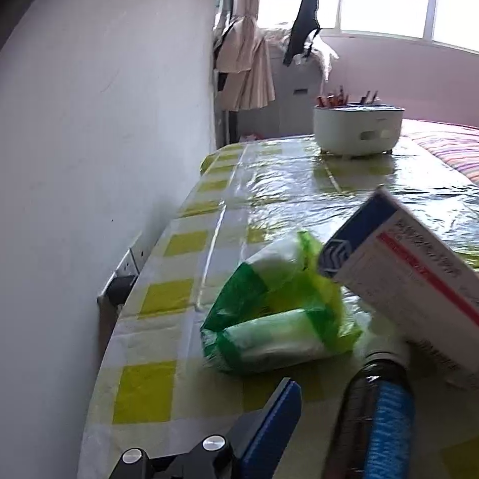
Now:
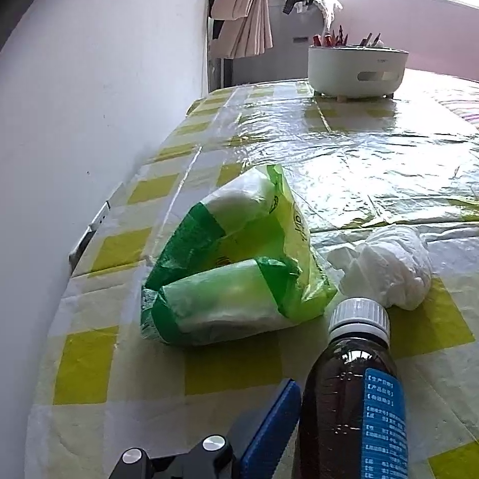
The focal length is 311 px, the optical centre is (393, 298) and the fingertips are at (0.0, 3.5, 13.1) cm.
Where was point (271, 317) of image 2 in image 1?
[315, 349]
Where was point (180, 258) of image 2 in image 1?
[233, 307]
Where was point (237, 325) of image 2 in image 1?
[289, 355]
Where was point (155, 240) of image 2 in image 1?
[199, 289]
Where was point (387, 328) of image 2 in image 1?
[406, 357]
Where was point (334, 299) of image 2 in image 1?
[361, 336]
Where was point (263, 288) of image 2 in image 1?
[309, 328]
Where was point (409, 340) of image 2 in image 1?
[424, 365]
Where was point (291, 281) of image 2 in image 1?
[329, 323]
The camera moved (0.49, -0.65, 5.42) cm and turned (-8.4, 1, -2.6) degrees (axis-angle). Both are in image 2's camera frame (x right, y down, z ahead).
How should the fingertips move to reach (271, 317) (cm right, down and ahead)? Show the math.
Same point in image 1: (315, 349)
Lens distortion: too large to triangulate
Estimated depth ≈ 14.0 cm
Right of the camera ≈ -5.8 cm
Down from the camera ≈ 0.9 cm
Offset = (right, down, depth) - fingertips = (-5.8, 0.9, 14.0) - (0.0, 3.5, 13.1) = (-5.8, -2.6, 0.9) cm
Is that point where the fingertips would close? no
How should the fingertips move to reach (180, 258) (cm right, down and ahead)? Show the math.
Same point in image 1: (233, 307)
Lens distortion: too large to triangulate
Estimated depth ≈ 15.8 cm
Right of the camera ≈ -13.1 cm
Down from the camera ≈ -2.5 cm
Offset = (right, down, depth) - fingertips = (-13.1, -2.5, 15.8) - (0.0, 3.5, 13.1) = (-13.1, -6.0, 2.7) cm
Is that point where the fingertips would close? no
